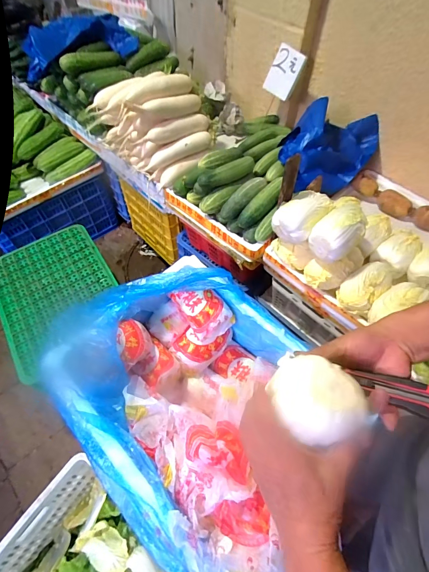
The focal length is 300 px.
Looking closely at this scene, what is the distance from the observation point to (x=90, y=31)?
1231mm

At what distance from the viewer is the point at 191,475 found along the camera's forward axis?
21.64 inches

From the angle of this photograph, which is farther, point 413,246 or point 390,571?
point 413,246

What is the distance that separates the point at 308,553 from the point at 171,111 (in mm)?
1137

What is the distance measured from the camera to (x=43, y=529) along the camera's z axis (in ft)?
2.818

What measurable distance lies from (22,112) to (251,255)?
4.150 ft

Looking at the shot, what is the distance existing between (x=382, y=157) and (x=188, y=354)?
3.164ft

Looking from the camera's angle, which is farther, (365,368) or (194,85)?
(194,85)

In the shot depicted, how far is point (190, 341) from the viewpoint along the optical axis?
2.634 ft

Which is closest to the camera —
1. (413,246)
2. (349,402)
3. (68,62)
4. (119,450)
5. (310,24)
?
(349,402)

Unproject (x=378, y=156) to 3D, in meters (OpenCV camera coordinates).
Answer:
(0.588, -0.463, 1.090)

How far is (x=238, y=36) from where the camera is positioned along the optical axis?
1186mm

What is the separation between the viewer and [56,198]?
1.408 metres

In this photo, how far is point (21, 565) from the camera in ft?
2.731

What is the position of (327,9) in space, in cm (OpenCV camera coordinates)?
(36.1, -88.3, 97.2)

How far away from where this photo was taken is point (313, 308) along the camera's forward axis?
890 mm

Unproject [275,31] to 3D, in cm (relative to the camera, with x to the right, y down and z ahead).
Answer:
(21.6, -90.2, 108.0)

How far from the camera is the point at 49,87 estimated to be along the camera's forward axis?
4.374 feet

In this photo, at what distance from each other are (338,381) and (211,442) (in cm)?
31.7

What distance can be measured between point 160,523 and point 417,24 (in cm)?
133.4

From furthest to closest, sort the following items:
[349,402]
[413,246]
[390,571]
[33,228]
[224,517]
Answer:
[33,228] > [413,246] > [224,517] > [390,571] > [349,402]

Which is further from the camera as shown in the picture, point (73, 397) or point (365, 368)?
point (73, 397)

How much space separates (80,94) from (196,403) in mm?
1205
